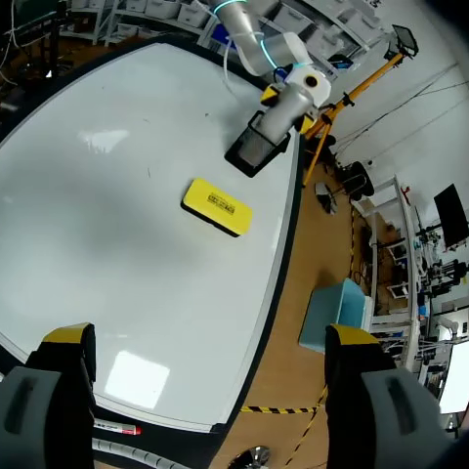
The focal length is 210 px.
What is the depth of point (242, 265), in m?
0.326
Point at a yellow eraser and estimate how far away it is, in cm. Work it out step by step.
Pixel: (203, 200)
Edges: (188, 190), (248, 227)
Size in the image = sqrt((248 - 188)**2 + (227 - 190)**2) = 70 px
Actual size ~ 10.8 cm
Depth = focal length * actual size / size in the image = 210 * 10.8 / 70 = 32.4 cm
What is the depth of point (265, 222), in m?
0.372
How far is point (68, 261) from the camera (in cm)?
22.4
